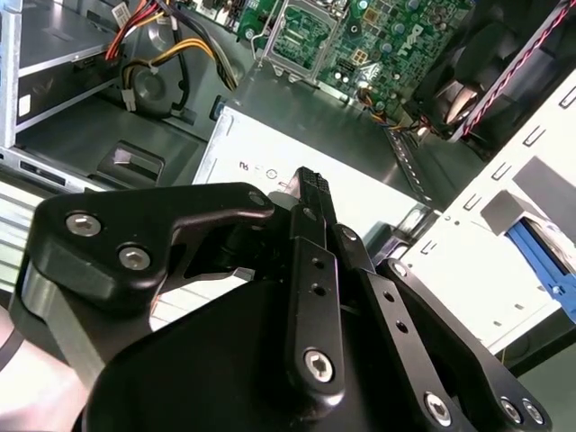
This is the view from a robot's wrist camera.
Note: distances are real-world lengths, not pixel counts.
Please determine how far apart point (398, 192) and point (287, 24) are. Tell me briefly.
About 6.9 inches apart.

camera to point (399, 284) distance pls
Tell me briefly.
Its depth is about 4.4 inches.

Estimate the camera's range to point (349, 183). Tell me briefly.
The camera is 8.5 inches from point (349, 183).

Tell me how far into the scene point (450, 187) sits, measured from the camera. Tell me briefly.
Somewhere near 9.2 inches.

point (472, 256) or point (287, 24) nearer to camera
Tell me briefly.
Point (287, 24), by the look of it.

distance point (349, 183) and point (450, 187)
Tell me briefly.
2.9 inches or so.

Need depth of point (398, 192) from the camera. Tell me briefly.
Its depth is about 8.5 inches.

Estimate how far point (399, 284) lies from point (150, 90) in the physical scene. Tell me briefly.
They're about 12.4 inches apart.

